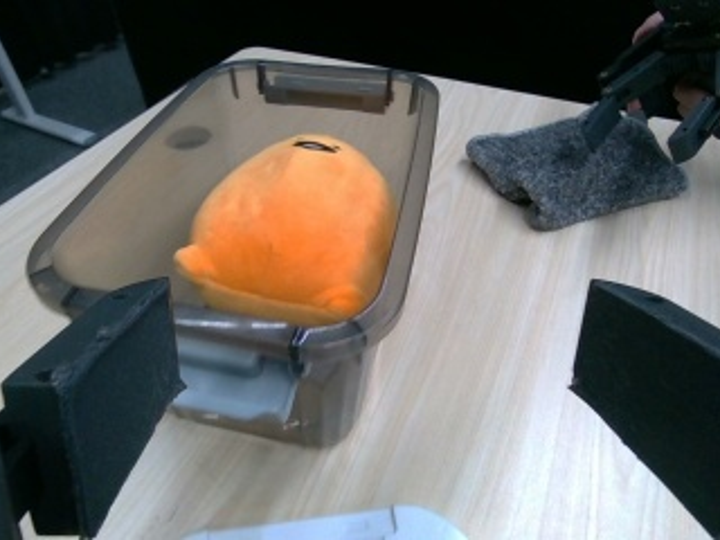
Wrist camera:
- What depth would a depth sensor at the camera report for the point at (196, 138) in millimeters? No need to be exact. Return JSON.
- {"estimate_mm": 325}
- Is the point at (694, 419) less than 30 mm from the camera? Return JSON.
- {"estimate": false}
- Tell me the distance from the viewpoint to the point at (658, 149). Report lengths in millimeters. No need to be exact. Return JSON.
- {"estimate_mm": 458}
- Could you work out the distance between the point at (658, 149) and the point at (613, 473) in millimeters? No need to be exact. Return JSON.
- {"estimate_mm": 317}
